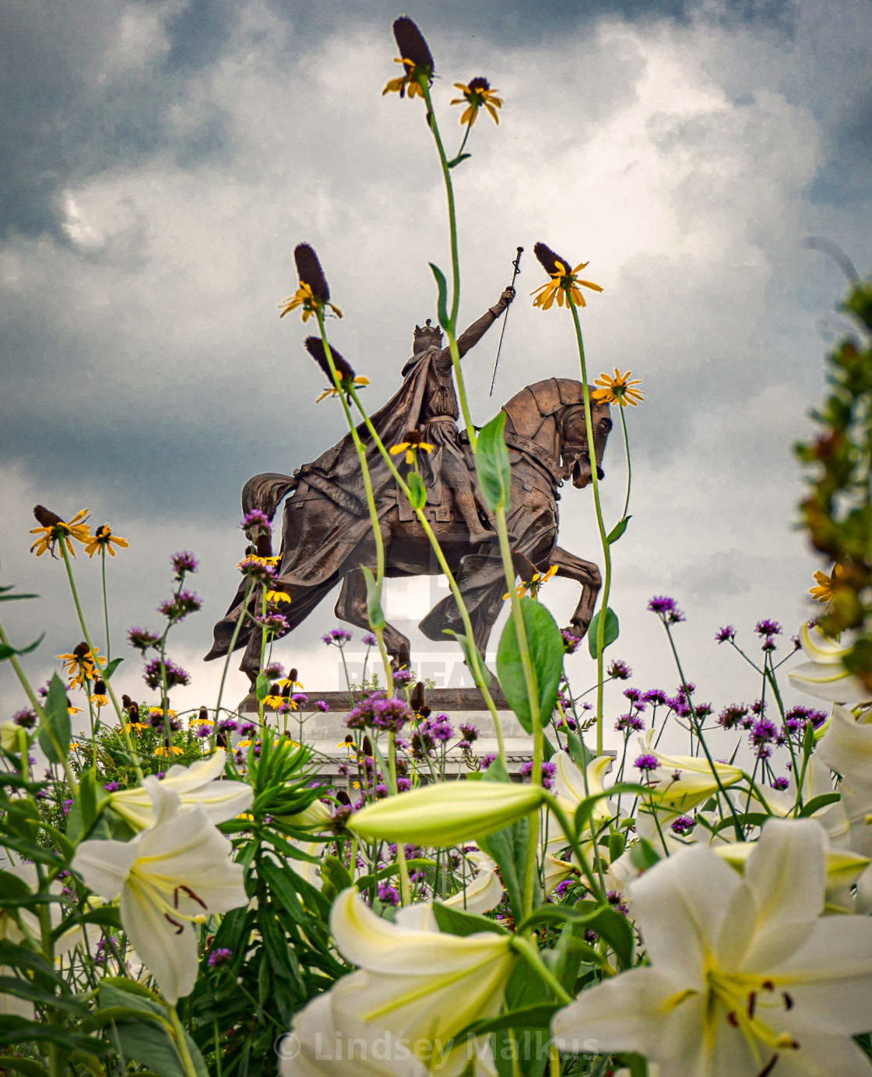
Operator: Compare the spot at [544, 655] with the spot at [457, 821]: which one is closer to the camera?
Robot: The spot at [457, 821] sits closer.
Operator: Which object, the white lily flower seen at [167, 885] or the lily bud seen at [447, 813], has more distance to the camera?
Robot: The farther one is the white lily flower.
Operator: farther from camera: the green stem seen at [599, 518] or the green leaf seen at [539, 659]?
Robot: It would be the green stem.
Operator: the depth at the spot at [783, 896]? [cm]
Robot: That's 61.1cm.
Operator: From this vantage point, how far off is the spot at [685, 770]? [cm]
Robot: About 100.5cm from the camera.
Operator: what's the real distance the green leaf seen at [539, 659] to the green stem seen at [599, 518]
[cm]
Robot: The distance is about 37.2cm.
